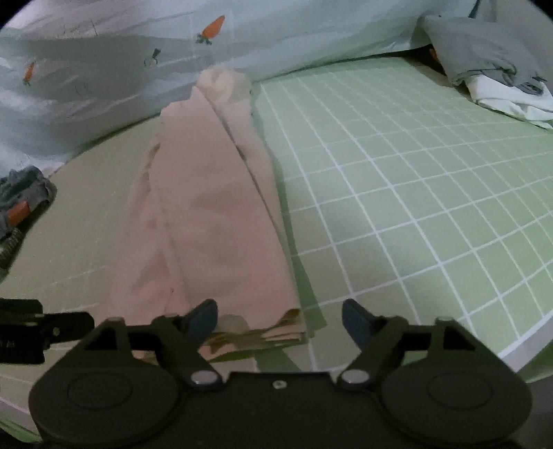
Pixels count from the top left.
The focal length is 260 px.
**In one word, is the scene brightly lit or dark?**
Bright

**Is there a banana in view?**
No, there isn't.

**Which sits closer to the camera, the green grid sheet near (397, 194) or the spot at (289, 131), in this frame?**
green grid sheet near (397, 194)

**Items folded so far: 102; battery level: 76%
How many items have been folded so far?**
102 items

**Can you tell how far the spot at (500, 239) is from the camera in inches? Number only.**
6.9

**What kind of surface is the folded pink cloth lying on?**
A green sheet with white grid lines

